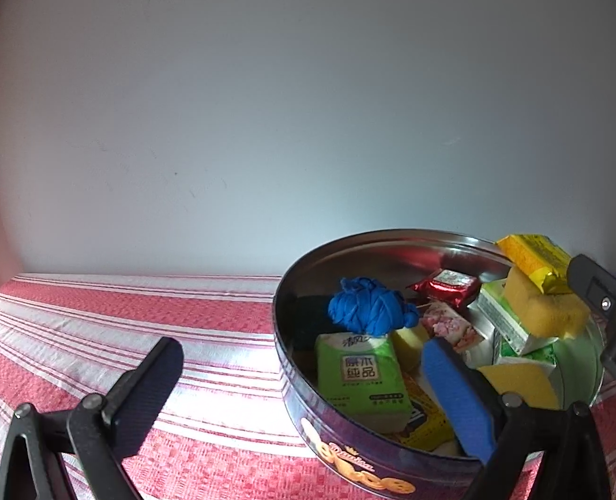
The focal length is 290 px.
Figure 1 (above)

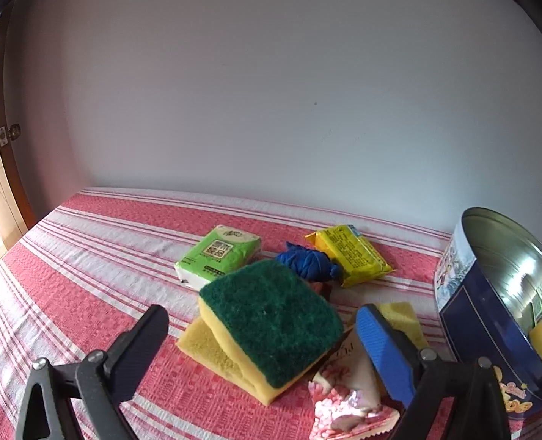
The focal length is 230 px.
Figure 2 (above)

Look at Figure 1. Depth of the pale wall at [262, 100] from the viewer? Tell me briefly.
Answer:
That's 26.8 cm.
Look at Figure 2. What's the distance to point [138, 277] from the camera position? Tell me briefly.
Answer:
I'd say 21.3 cm.
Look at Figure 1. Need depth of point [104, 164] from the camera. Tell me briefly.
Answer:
Roughly 31.4 cm from the viewpoint.
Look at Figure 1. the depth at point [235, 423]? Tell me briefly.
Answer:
Maybe 17.8 cm.
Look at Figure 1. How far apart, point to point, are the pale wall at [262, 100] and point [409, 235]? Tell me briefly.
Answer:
Looks like 20.4 cm.
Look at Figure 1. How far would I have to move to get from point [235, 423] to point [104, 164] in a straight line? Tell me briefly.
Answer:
Somewhere around 35.8 cm.
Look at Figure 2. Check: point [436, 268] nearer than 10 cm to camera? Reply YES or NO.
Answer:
NO
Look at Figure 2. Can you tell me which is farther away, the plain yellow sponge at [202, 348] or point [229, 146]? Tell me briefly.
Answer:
That's point [229, 146].
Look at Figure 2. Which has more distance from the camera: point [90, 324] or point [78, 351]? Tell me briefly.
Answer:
It's point [90, 324].
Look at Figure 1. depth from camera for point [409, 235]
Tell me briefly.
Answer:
Depth: 28.5 cm.
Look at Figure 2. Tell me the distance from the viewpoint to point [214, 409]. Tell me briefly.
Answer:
Roughly 11.3 cm from the viewpoint.
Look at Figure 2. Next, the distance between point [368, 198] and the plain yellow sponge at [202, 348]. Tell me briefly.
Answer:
Best guess: 28.2 cm.
